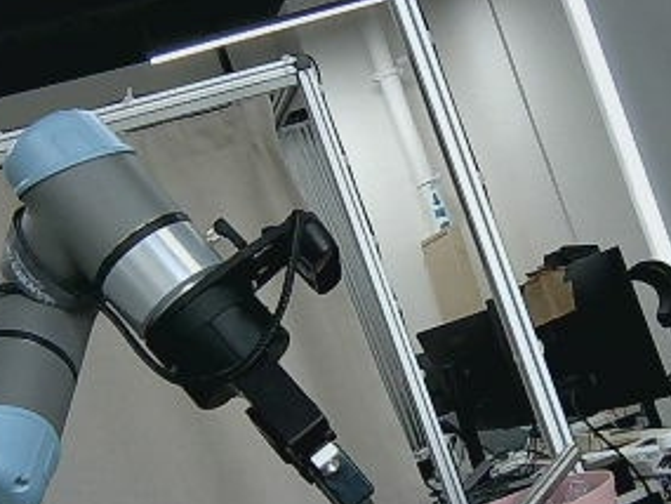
Operator: How far away from the viewer does the surface at (366,392) sit? Reply in plain English.
Robot: Roughly 203 centimeters.
Operator: How far away from the viewer does the surface at (278,163) sit? Reply in plain English.
Robot: Roughly 208 centimeters.
Operator: How far away from the viewer does the surface at (276,130) sit? Reply in plain English.
Robot: Roughly 213 centimeters.
Operator: How far away from the viewer does the surface at (123,481) sit? Reply in plain English.
Robot: Roughly 193 centimeters.
Operator: How far away from the viewer does the surface at (125,227) sit? Reply in plain English.
Robot: Roughly 67 centimeters.
Operator: How far away from the viewer does the surface at (45,418) sit? Reply in plain English.
Robot: Roughly 61 centimeters.
Operator: How far into the scene is the surface at (236,330), counting from the camera? Reply in plain English.
Robot: 64 centimeters from the camera.
